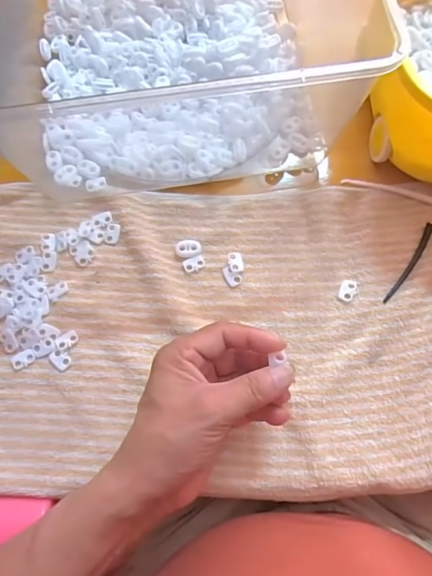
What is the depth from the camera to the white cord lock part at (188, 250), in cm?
37.8
